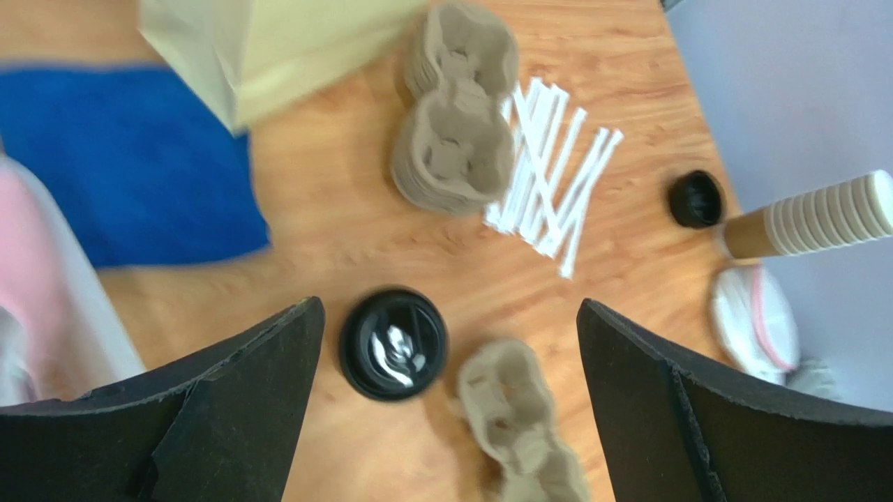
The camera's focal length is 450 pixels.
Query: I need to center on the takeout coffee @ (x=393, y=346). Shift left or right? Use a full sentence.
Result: Relative to the end effector, the takeout coffee @ (x=393, y=346) falls on the left.
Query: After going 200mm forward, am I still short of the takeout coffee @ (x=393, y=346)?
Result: no
